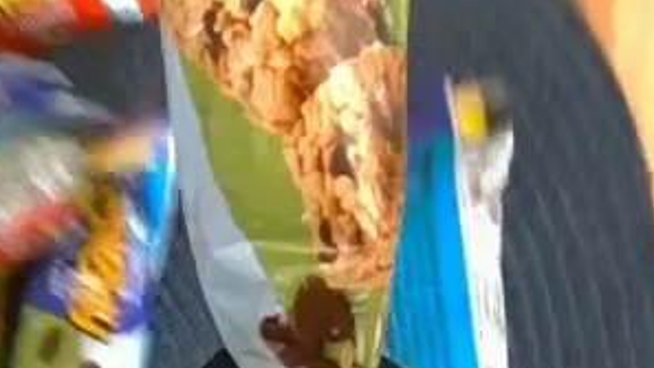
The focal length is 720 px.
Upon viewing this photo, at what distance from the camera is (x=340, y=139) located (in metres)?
0.075

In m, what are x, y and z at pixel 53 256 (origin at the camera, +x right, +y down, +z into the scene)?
(-0.058, 0.015, 0.143)

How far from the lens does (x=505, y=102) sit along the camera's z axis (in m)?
0.165

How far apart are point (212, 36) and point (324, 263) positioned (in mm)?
27

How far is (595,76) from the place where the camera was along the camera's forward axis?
0.166m

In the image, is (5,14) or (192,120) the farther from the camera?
(5,14)

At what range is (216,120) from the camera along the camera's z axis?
0.252 ft

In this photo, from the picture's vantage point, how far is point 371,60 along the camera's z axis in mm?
76

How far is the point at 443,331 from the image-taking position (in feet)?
0.465

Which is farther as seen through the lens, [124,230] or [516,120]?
[516,120]

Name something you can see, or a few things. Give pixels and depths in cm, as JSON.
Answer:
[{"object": "green granola bar", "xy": [285, 142], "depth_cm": 7.5}]

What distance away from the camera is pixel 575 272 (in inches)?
6.56

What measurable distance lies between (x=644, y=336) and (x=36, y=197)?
0.136 meters

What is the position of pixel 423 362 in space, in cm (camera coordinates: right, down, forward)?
(1.9, 3.5, 14.1)

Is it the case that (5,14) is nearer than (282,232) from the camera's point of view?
No

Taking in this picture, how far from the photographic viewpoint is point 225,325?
7.9cm
